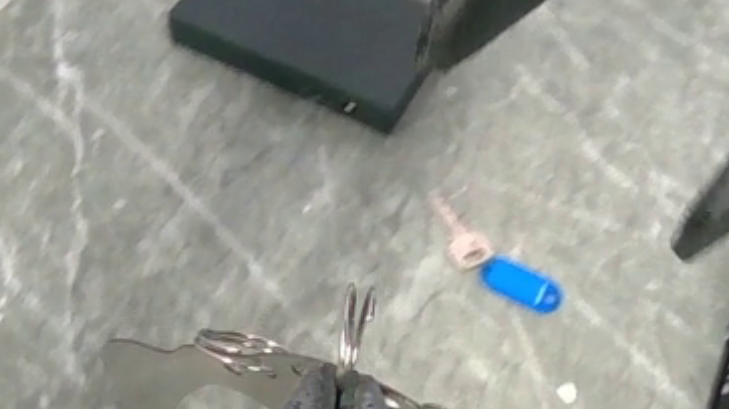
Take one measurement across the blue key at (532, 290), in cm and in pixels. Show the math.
Physical size ≈ 4.8 cm
Edges: (483, 266), (559, 303)
Size in pixels = √((559 - 483)² + (303 - 266)²) = 85 px
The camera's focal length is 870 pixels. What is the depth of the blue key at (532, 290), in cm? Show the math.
Distance = focal length · physical size / size in pixels = 870 · 4.8 / 85 = 49.1 cm
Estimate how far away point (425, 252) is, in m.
0.51
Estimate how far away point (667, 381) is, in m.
0.48
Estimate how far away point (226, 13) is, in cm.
55.1
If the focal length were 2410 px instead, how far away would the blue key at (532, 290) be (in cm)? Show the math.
Distance = focal length · physical size / size in pixels = 2410 · 4.8 / 85 = 136.1 cm
